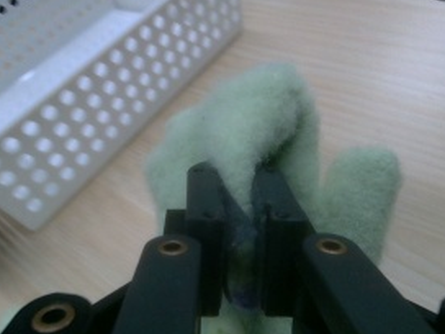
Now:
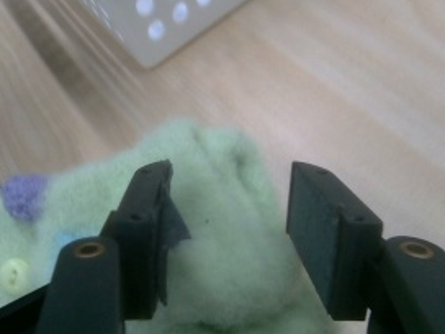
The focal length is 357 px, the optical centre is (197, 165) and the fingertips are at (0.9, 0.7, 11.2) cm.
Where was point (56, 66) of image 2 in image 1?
out of view
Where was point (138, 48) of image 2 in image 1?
[24, 218]
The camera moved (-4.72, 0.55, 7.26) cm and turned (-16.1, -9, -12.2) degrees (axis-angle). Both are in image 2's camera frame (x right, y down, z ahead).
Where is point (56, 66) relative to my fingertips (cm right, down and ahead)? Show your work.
Same point in image 1: out of view, so can't triangulate
Depth by eye: about 21.9 cm
Right of the camera = (x - centre x) * depth / focal length = (56 - 197) * 21.9 / 357 = -8.6 cm
Down from the camera = (y - centre y) * depth / focal length = (66 - 165) * 21.9 / 357 = -6.1 cm
From the fingertips = (right, down, depth) - fingertips = (-8.6, -6.1, 21.9) - (0.9, 0.7, 11.2) = (-9.5, -6.8, 10.7) cm
Between the fingers? no
